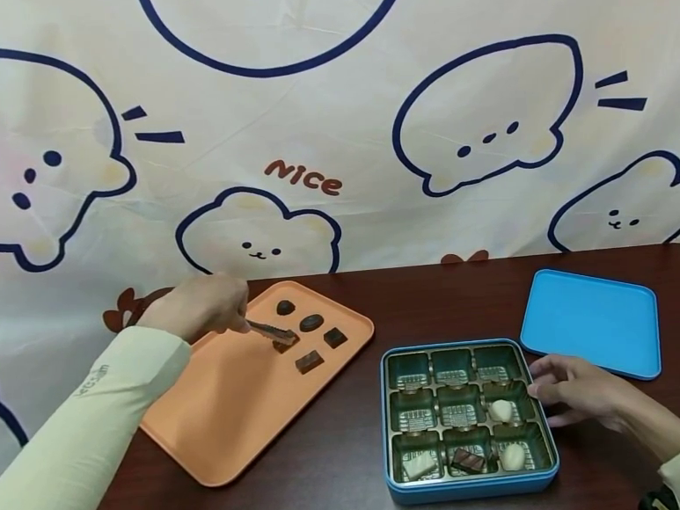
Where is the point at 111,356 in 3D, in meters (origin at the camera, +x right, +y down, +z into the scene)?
(-0.191, 0.096, 0.396)

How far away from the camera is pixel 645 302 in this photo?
0.56m

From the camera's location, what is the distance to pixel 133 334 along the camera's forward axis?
408mm

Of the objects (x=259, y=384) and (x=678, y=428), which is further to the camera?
(x=259, y=384)

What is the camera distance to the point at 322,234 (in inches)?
26.99

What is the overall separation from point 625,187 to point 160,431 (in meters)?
0.76

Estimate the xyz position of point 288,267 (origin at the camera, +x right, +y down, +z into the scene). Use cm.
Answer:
(-8.5, 2.3, 74.2)

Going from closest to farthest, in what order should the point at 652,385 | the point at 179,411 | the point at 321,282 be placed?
the point at 652,385
the point at 179,411
the point at 321,282

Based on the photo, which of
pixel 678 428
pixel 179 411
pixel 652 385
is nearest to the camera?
pixel 678 428

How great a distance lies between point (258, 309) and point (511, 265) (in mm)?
447

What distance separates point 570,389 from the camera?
40.2 centimetres

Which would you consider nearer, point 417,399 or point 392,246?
point 417,399

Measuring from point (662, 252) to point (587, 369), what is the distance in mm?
427

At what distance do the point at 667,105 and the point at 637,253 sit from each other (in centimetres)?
30.4

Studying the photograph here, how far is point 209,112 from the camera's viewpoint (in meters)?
0.54

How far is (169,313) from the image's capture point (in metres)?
0.44

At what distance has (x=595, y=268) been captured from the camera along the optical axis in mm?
665

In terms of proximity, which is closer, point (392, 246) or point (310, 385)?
point (310, 385)

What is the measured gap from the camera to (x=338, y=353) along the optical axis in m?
0.61

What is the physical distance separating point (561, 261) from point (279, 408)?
53.5 centimetres

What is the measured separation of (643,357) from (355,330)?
402 mm

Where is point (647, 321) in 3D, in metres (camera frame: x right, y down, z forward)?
(0.442, 0.107, 0.544)

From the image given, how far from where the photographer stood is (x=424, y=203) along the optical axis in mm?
643
